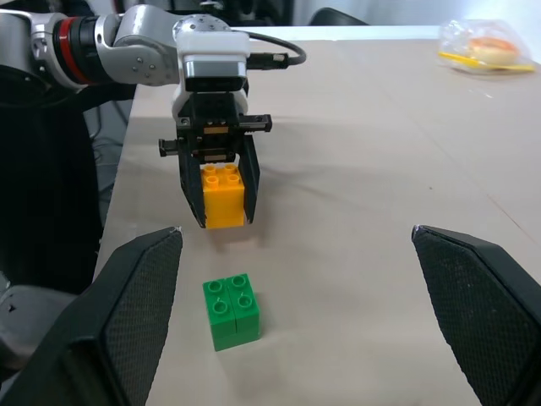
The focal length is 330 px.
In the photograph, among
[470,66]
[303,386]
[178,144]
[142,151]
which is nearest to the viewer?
[303,386]

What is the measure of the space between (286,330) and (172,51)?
0.775ft

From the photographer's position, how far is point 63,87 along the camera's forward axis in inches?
11.93

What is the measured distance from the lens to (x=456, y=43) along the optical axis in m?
0.62

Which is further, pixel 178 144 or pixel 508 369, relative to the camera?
pixel 178 144

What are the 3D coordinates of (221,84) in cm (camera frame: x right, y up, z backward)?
(-3.1, 8.3, -23.2)

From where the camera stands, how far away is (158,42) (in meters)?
0.27

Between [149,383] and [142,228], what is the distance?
22.7 centimetres

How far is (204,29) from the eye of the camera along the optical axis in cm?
26.3

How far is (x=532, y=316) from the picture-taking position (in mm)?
58

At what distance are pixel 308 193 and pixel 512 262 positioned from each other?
25.3 centimetres

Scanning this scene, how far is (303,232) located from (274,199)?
48mm

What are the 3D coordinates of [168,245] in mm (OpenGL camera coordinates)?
(-26, -12, -88)

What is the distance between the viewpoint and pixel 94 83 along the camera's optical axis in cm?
30.2

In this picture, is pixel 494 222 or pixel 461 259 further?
pixel 494 222

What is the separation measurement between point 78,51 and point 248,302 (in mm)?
252

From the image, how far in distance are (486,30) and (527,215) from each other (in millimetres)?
534

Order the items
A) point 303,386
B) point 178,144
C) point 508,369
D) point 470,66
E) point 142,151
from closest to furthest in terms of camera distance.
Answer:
point 508,369 → point 303,386 → point 178,144 → point 142,151 → point 470,66

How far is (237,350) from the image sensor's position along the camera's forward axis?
0.21m

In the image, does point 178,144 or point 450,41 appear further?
point 450,41

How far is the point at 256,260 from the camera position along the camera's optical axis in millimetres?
261

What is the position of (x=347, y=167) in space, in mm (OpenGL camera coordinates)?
(88, 37, -358)

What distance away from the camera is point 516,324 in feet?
0.20
